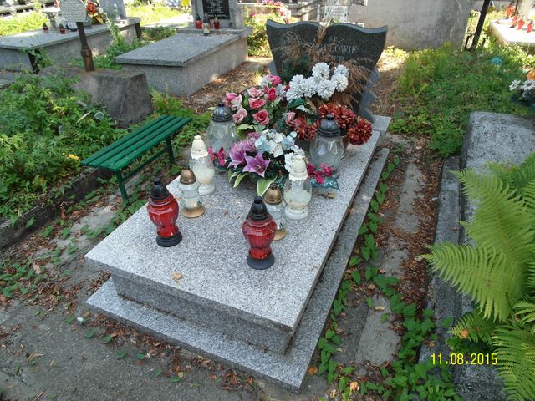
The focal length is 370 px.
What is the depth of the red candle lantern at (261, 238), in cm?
141.2
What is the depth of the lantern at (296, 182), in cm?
166.8
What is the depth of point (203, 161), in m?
1.899
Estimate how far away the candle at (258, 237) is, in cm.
141.2
